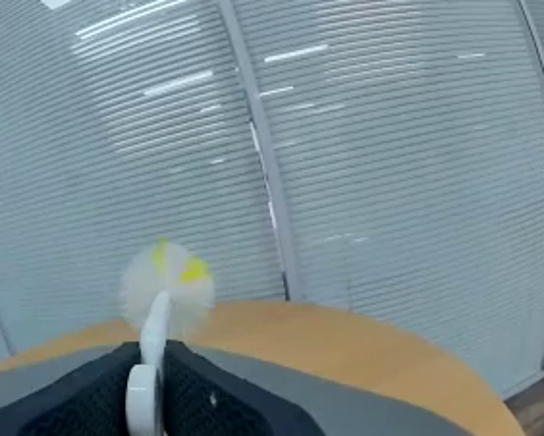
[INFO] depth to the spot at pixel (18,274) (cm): 73.7
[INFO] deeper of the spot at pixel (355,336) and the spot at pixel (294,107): spot at pixel (294,107)
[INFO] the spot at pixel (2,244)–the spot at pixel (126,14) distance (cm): 89.3
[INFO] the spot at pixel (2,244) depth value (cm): 71.1
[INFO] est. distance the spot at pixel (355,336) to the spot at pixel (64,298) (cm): 84.8
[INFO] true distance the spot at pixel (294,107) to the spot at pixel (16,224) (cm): 96.0
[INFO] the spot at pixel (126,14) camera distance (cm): 68.5
